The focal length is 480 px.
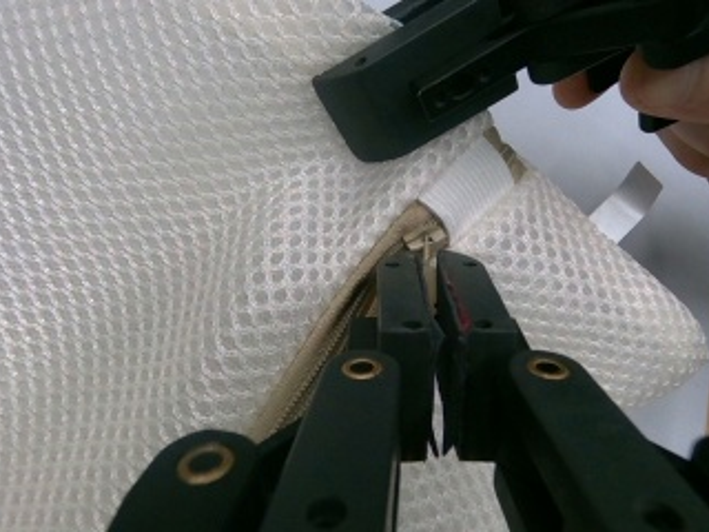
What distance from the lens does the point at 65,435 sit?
5.49 inches

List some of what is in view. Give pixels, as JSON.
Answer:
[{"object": "tan zipper", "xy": [353, 322]}]

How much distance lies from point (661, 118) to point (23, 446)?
194 mm

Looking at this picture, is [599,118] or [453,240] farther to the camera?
[599,118]

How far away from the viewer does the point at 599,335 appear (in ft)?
0.419

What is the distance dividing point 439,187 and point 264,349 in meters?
0.066

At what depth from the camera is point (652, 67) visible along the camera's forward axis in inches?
3.87

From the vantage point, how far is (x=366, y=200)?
14.2cm

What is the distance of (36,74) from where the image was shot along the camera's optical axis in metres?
0.157

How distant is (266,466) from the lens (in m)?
0.063

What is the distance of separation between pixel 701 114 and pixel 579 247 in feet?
0.149

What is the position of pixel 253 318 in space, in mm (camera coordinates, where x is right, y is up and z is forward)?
(-27, -14, 130)

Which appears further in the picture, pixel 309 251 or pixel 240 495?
pixel 309 251

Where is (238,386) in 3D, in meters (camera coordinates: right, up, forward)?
(-0.030, -0.032, 0.128)

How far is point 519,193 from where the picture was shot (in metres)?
0.142

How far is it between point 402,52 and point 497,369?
0.245ft

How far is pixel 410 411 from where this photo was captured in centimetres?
7.6

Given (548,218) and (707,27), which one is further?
(548,218)
